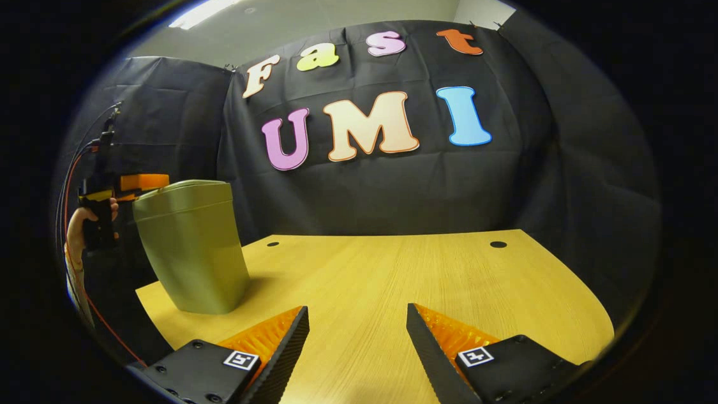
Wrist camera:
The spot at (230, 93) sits 101.8 cm from the camera.
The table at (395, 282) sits 38.8 cm from the camera.
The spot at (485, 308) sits 24.3 cm from the camera.
